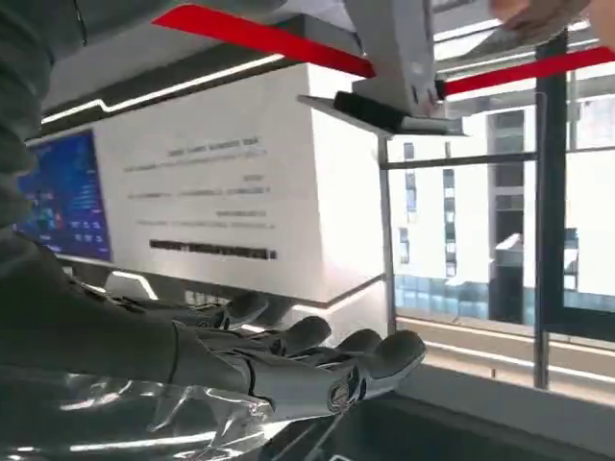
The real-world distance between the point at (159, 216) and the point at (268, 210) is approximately 1.44 m.
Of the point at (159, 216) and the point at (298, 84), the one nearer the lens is the point at (298, 84).
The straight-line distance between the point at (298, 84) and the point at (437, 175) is 1.41 m.
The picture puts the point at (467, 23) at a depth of 2.99 m.
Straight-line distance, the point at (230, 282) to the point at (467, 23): 2.82 m.
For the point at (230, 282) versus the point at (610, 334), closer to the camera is the point at (610, 334).
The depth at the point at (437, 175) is 3.54 m.
